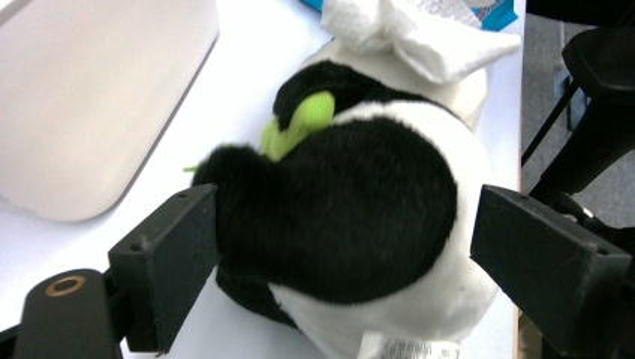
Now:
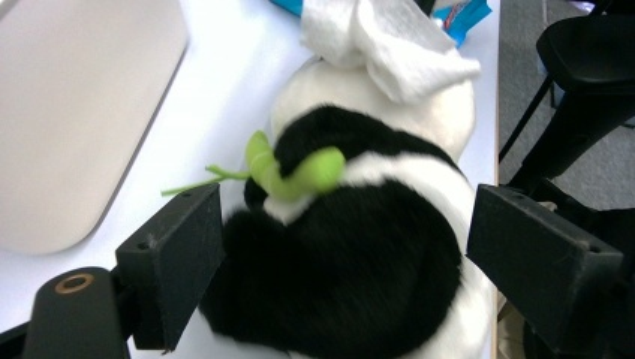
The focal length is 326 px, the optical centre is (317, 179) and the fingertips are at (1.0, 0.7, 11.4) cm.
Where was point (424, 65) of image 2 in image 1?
[469, 41]
